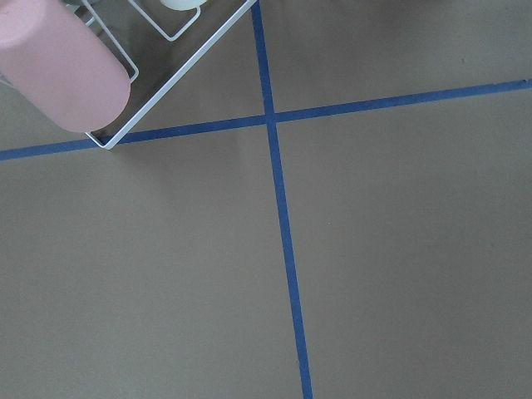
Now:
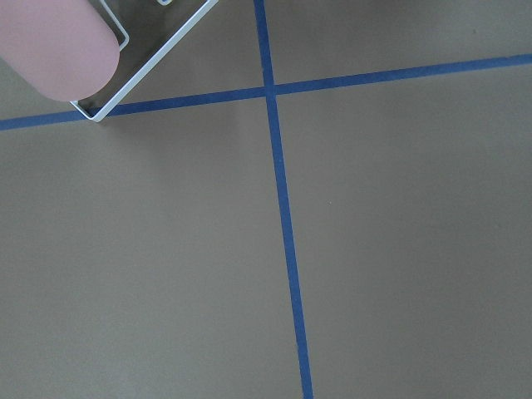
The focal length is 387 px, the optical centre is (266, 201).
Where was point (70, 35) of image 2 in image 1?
[86, 74]
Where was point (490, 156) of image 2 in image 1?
[481, 178]
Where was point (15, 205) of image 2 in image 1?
[30, 228]
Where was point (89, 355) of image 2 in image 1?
[99, 372]
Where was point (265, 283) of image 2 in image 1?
[267, 302]
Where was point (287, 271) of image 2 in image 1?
[288, 289]
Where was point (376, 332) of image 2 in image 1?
[375, 349]
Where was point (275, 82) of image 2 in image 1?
[275, 110]
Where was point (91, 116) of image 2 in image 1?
[103, 144]
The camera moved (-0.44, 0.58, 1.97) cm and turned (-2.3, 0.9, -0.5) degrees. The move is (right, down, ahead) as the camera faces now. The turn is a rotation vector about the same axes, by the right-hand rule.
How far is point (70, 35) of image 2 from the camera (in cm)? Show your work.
Match in image 1: (86, 74)
Lens distortion: small
Without the rotation = (86, 74) rotated by (2.3, -0.9, 0.5) degrees = (77, 54)
Disparity in y = 54 − 35 = 19 px
Pixels from centre = 54 − 201 = -147 px
Depth = (focal length × move down − pixels from centre × move ahead) ÷ disparity = (387 × 0.58 − (-147) × 1.97) ÷ 19 = (224.46 − (-289.59)) ÷ 19 = 514.05 ÷ 19 = 27.1 cm
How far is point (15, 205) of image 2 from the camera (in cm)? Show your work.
Match in image 1: (30, 228)
Lens distortion: small
Without the rotation = (30, 228) rotated by (2.3, -0.9, 0.5) degrees = (22, 211)
Disparity in x = 22 − 15 = 7 px, too small to triangulate
Depth by eye ≈ 37.8 cm
